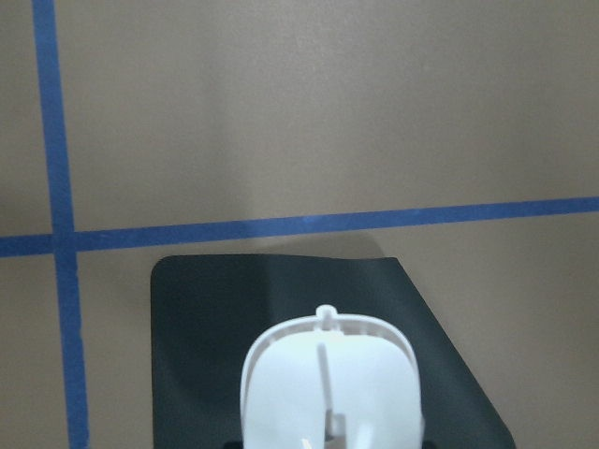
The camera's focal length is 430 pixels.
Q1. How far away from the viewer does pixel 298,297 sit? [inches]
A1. It's about 9.4 in away.

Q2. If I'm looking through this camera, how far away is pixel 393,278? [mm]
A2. It's roughly 244 mm from the lens.

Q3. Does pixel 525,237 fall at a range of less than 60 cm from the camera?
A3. Yes.

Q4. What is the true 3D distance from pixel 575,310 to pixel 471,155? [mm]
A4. Just about 124 mm.

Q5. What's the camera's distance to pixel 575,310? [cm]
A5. Roughly 28.1 cm.

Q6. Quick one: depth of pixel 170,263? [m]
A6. 0.224 m or so.

